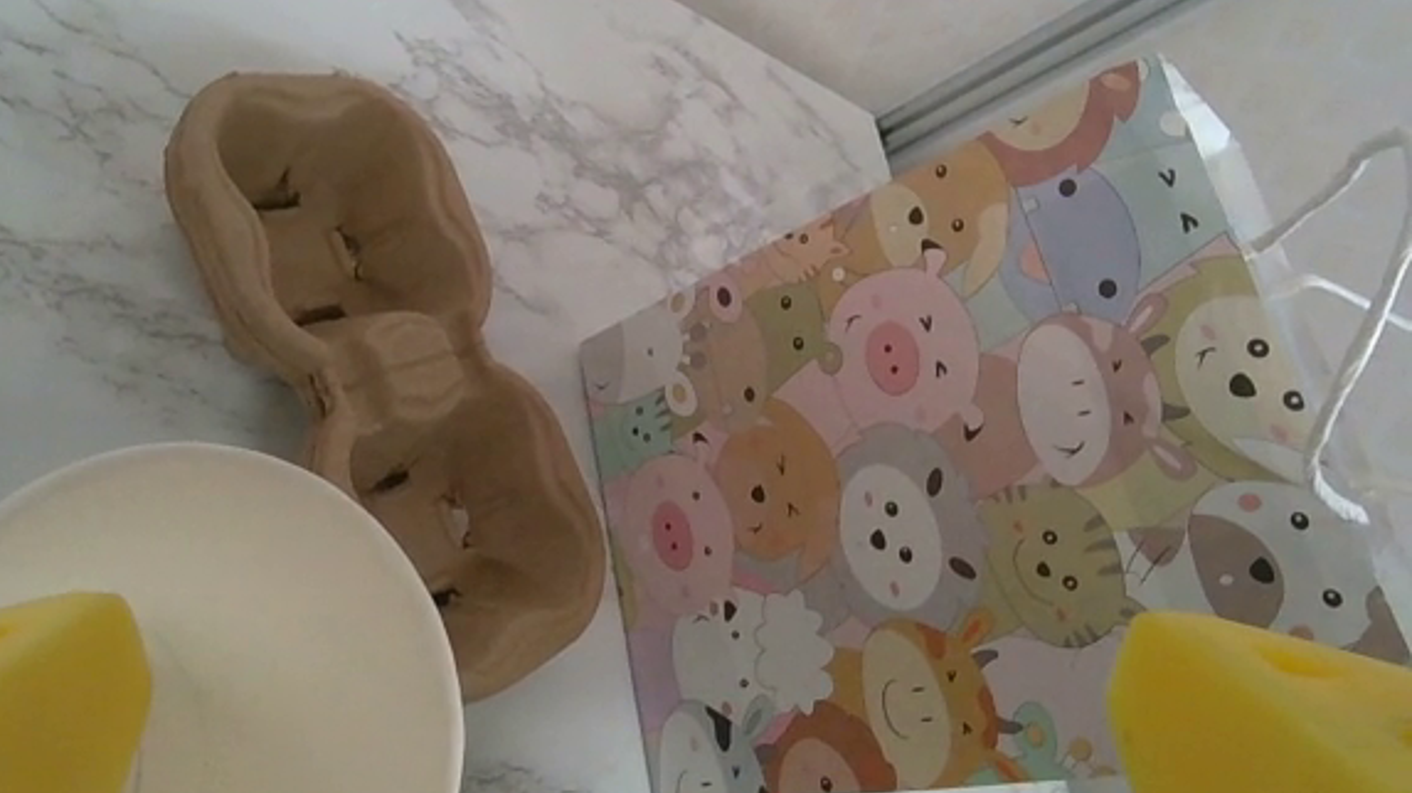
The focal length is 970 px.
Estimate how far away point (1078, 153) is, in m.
0.309
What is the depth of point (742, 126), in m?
0.670
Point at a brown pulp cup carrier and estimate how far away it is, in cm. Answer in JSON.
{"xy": [365, 346], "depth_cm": 30.8}
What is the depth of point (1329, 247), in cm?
68.0
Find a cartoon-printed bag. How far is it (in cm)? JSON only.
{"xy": [994, 481], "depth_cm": 31.6}
